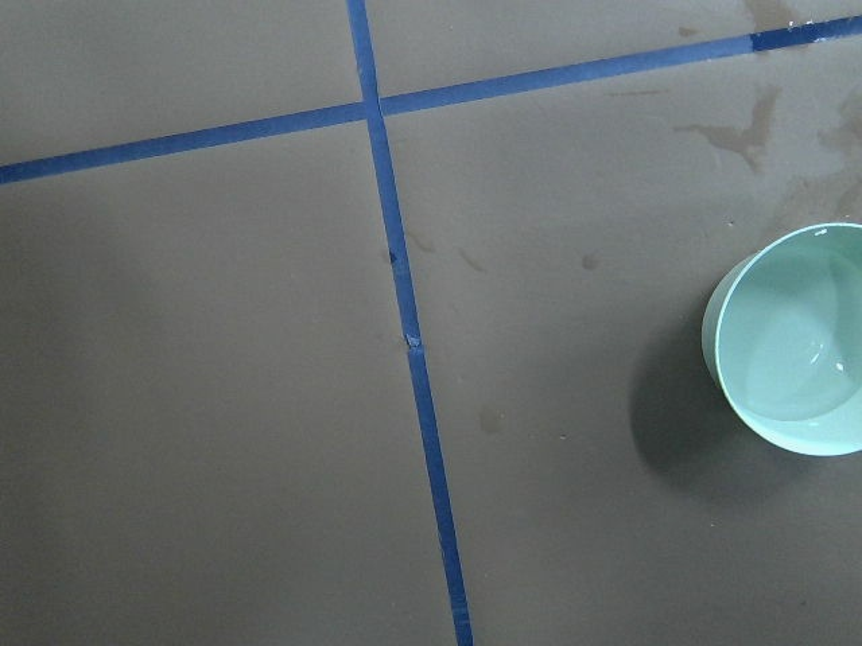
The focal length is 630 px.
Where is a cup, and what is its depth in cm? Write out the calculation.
Pixel: (783, 319)
Edge pixels: (781, 238), (781, 446)
Apparent size = 446 − 238 = 208 px
Real size ≈ 11.4 cm
Depth = focal length × real size / apparent size = 630 × 11.4 / 208 = 34.5 cm
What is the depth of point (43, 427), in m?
0.37
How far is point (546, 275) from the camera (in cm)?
35.8
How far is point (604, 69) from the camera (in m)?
0.35
